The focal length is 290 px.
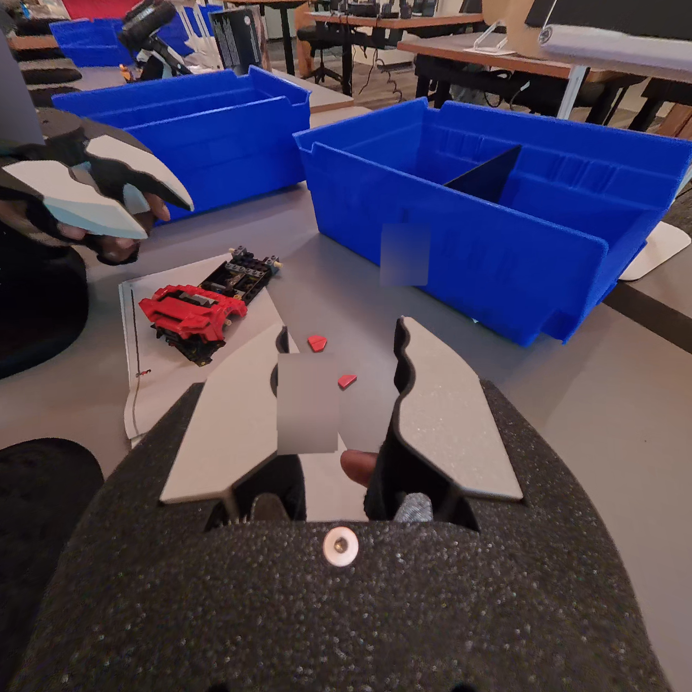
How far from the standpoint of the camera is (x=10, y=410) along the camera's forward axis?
0.696ft

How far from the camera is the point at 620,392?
0.22 meters

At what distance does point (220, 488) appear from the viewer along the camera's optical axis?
62 millimetres

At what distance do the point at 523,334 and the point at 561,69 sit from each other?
1.61m

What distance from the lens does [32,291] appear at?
267mm

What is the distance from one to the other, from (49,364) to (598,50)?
55.0 centimetres

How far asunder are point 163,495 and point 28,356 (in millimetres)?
275

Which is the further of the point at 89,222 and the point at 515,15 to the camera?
the point at 515,15

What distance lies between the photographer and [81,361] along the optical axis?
0.787 ft

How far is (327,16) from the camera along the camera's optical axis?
2.10 meters

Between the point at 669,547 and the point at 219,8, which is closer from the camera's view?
the point at 669,547

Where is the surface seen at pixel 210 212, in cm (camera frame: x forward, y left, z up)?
(39.6, 18.5, 18.2)

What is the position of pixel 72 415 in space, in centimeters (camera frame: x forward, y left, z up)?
(20.9, 19.7, -5.0)

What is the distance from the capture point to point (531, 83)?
1314 mm

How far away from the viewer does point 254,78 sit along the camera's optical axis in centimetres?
46.4

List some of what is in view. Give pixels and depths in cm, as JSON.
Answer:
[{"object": "paper", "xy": [157, 374], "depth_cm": 22.9}]

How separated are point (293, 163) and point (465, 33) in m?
2.50
